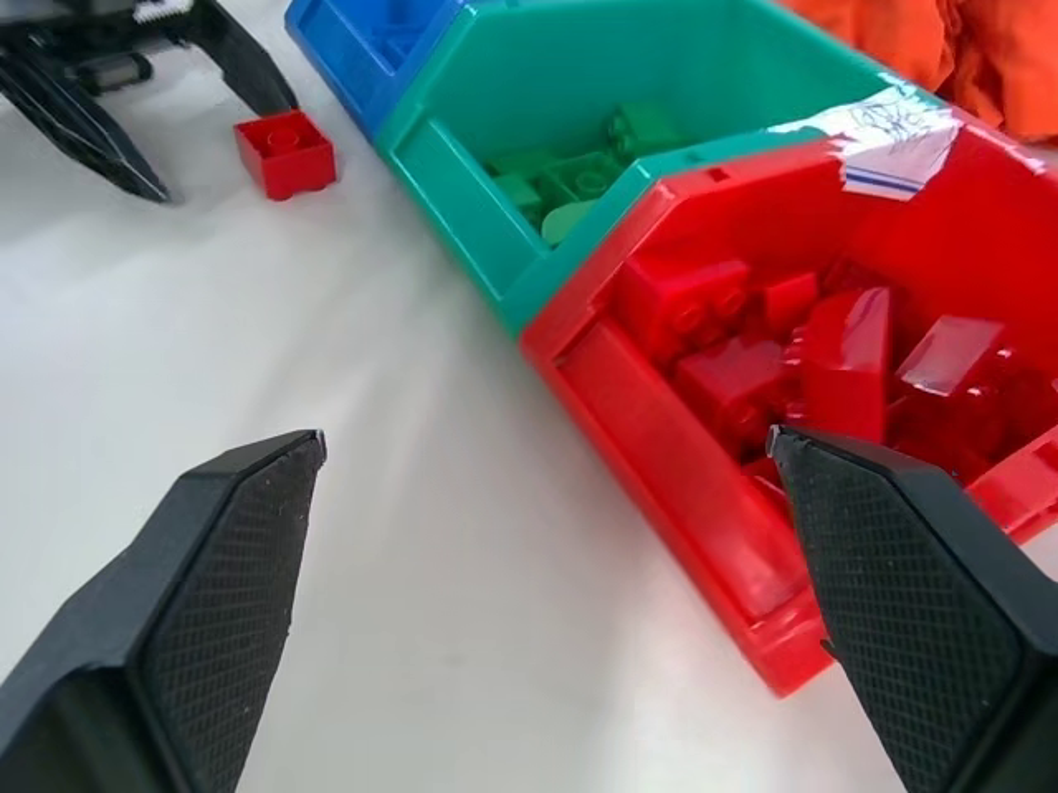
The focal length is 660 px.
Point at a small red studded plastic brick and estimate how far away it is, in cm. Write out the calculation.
Location: (288, 156)
Edge pixels: (245, 166), (329, 142)
Apparent size = √((329 - 245)² + (166 - 142)²) = 87 px
Actual size ≈ 3.8 cm
Distance from the camera = focal length · actual size / apparent size = 660 · 3.8 / 87 = 28.8 cm
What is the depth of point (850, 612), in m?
0.081
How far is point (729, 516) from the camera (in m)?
0.167
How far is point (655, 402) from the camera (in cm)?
18.4
